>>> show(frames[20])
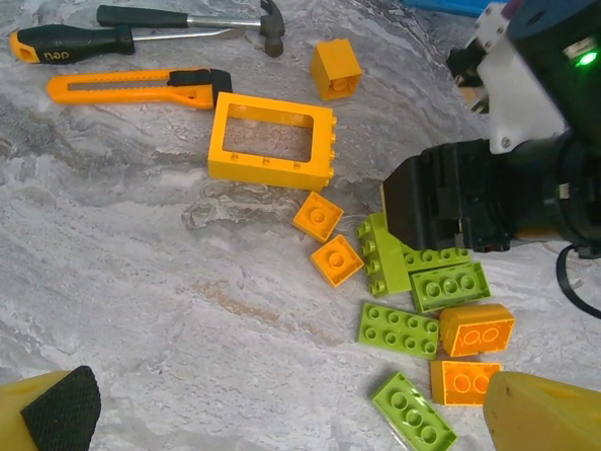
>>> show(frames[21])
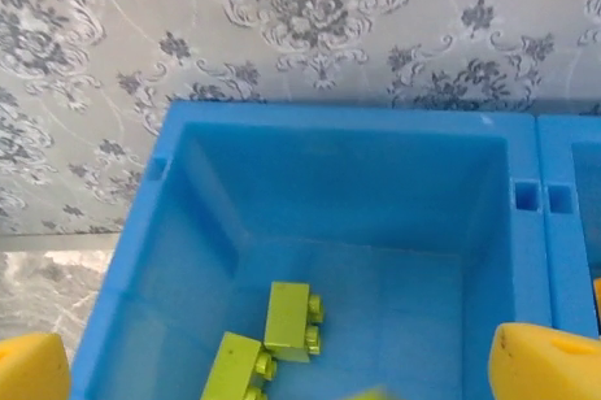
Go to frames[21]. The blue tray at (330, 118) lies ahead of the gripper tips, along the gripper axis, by 0.127 m.
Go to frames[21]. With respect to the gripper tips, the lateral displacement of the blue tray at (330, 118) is 0.023 m to the right.
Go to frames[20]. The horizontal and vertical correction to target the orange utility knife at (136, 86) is 0.132 m to the left and 0.047 m up.
